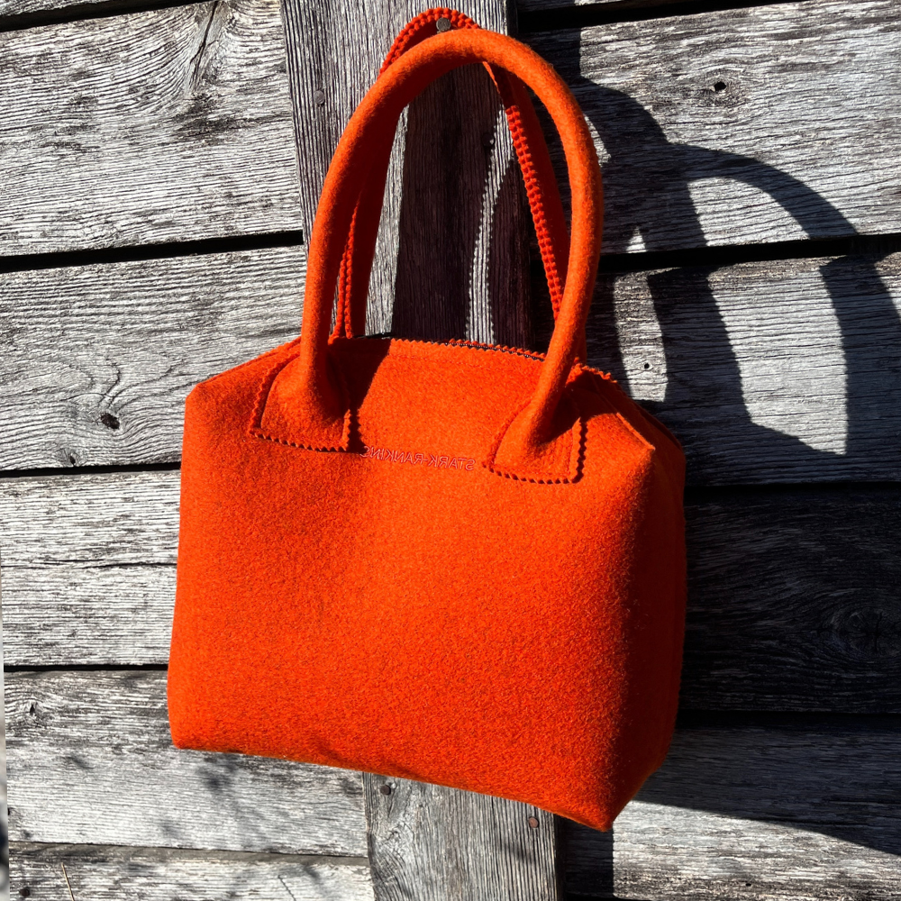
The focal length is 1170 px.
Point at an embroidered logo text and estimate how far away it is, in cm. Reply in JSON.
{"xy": [421, 459], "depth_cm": 71.3}
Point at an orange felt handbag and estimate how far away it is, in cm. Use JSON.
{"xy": [433, 514], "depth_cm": 70.7}
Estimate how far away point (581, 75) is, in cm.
81.3
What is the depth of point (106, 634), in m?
0.943
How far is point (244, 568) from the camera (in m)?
0.738
